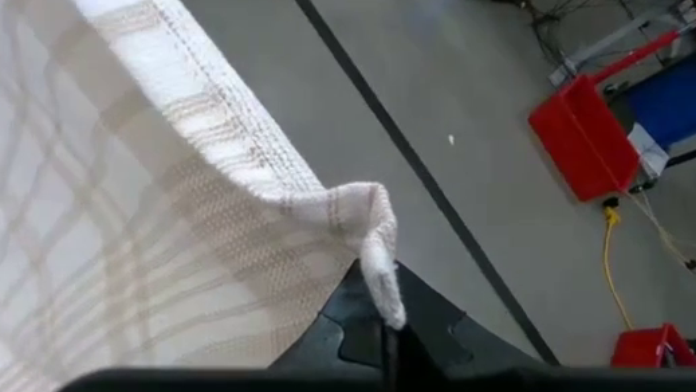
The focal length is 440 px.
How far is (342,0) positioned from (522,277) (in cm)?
147.1

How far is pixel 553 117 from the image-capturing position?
2.448 meters

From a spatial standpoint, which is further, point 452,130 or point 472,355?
point 452,130

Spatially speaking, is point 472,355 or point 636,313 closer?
point 472,355

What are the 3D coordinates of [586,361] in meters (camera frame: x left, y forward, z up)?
(-1.150, 2.091, -0.800)

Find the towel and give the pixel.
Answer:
(368, 232)

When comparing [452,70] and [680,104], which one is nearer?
[452,70]

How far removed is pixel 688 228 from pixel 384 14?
2860mm

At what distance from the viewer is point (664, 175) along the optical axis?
333.4 cm

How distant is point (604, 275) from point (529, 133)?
35.00 inches

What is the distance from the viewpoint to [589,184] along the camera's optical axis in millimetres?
2517

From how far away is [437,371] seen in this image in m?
0.060

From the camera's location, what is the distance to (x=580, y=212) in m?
2.494

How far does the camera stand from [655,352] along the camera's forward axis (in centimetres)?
220.0

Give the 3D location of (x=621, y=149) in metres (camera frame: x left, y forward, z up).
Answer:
(-1.599, 2.585, 0.269)

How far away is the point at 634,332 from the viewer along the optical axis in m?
2.370

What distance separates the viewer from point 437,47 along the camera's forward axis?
219.7cm

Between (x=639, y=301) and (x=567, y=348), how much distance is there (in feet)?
2.782
